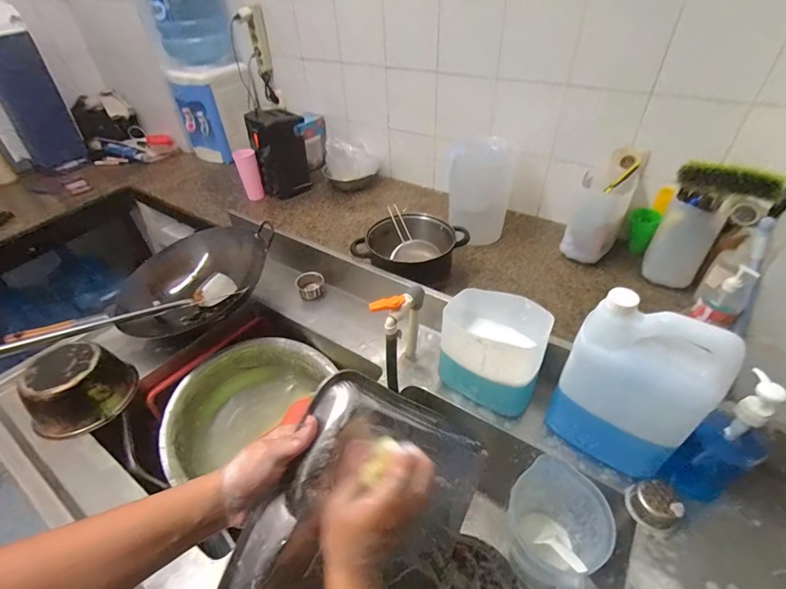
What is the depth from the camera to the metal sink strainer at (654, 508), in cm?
61.1
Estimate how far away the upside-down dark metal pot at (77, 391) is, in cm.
79.4
